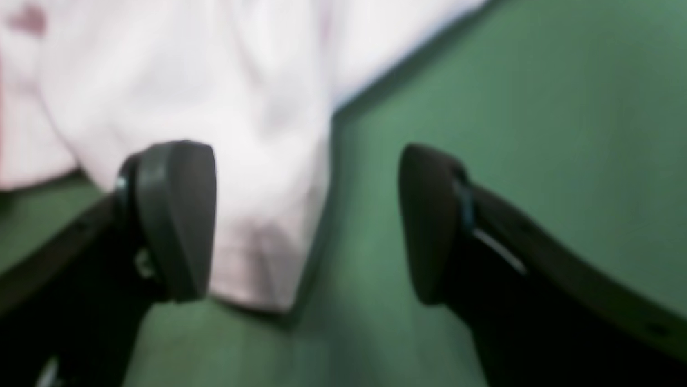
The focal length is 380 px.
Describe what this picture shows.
A close, blurry view shows pale pinkish-white fabric lying on a plain green surface. Two dark gripper fingers reach in from the bottom corners, with the left one over the fabric and the right one over the bare green surface.

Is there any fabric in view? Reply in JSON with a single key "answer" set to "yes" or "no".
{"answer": "yes"}

How far into the scene is the point at (265, 227), counting from the camera?
Around 0.149 m

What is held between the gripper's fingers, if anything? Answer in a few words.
Nothing; the fingers are open.

